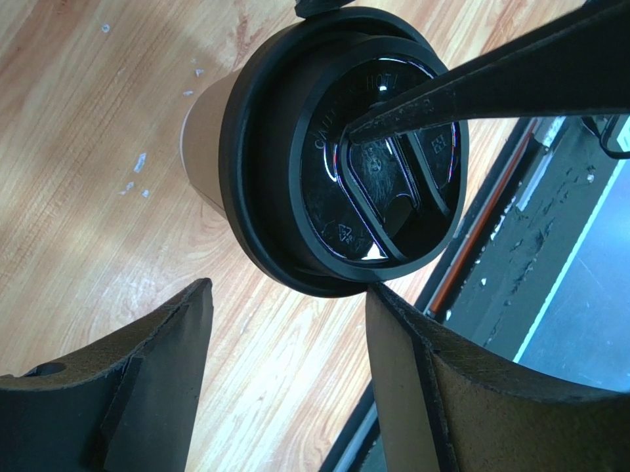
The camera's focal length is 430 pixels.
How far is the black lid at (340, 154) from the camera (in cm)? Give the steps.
Actual span ≈ 7.8 cm
Endpoints: (294, 27), (386, 279)
Span in pixels = √((386 - 294)² + (279 - 27)²) = 268 px
Depth = focal length · actual span / span in pixels = 430 · 7.8 / 268 = 12.5 cm
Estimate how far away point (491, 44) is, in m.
0.28
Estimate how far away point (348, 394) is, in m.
0.29
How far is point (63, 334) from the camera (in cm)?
18.7
